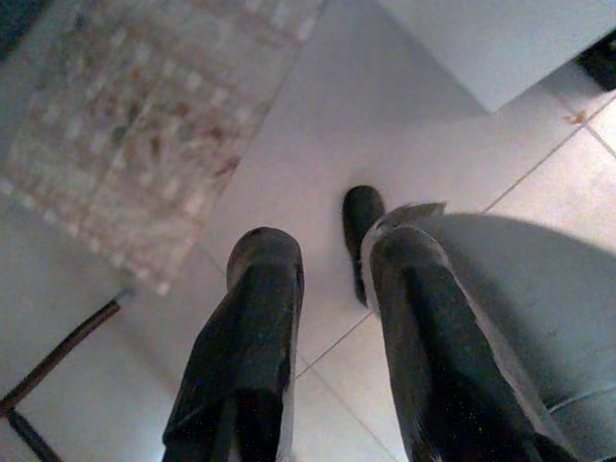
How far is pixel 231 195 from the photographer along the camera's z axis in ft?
2.119

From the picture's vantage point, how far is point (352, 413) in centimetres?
63.8

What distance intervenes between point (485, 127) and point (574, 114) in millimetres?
131

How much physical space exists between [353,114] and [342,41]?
11.4cm

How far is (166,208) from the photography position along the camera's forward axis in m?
0.659

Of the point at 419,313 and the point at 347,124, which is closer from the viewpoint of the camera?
the point at 419,313

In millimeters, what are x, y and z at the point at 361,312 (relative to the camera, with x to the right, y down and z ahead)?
(81, 134, 629)

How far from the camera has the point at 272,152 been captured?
63.4cm

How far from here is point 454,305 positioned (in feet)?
0.212

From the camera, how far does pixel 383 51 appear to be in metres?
0.604

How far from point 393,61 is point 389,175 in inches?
6.93

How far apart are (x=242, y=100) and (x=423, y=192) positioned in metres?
0.324

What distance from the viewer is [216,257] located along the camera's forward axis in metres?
0.655

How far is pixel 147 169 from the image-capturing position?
65.7cm

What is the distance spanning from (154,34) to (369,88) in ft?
1.195

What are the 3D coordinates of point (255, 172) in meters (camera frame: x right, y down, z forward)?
(-0.090, -0.091, 0.639)

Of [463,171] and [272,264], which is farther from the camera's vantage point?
[463,171]

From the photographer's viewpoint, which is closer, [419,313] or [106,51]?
[419,313]

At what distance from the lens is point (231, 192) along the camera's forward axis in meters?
0.645

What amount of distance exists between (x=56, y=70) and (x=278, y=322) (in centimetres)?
79.1

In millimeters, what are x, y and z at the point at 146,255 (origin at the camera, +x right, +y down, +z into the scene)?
(-280, 45, 667)
